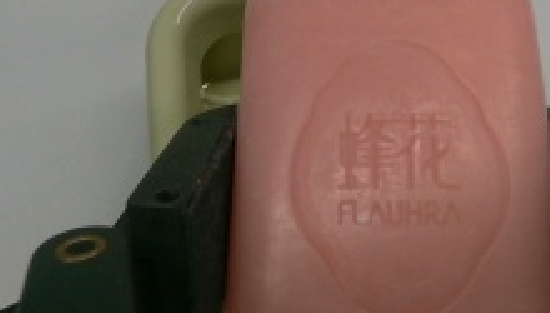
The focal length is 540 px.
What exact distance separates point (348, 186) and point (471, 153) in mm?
19

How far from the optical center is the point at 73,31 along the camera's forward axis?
6.42 inches

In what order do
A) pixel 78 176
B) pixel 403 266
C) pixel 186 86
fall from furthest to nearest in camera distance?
pixel 78 176 → pixel 186 86 → pixel 403 266

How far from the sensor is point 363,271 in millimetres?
76

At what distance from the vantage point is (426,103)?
0.081 meters

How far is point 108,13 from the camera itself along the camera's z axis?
0.164 m

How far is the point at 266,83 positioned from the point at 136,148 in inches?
2.88

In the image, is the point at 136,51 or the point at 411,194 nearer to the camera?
the point at 411,194

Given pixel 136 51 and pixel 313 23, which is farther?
pixel 136 51

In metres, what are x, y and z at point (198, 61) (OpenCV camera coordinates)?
(-0.018, -0.023, 0.132)

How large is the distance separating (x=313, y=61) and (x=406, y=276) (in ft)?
0.115

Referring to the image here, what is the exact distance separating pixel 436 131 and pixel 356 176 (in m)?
0.014

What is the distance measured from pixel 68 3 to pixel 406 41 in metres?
0.120

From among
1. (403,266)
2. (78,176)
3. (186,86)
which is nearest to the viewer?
(403,266)

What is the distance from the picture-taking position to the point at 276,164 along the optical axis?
82 mm

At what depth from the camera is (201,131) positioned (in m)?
0.089

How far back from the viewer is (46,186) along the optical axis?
0.147 metres

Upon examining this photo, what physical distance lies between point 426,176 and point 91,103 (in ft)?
0.350

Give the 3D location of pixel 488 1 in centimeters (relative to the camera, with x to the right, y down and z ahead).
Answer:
(3.5, -2.5, 8.5)

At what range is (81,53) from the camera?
0.160 metres

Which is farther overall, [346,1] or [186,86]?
[186,86]

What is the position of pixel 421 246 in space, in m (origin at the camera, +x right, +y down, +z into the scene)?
(0.021, 0.013, 0.076)

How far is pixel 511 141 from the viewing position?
0.079 m
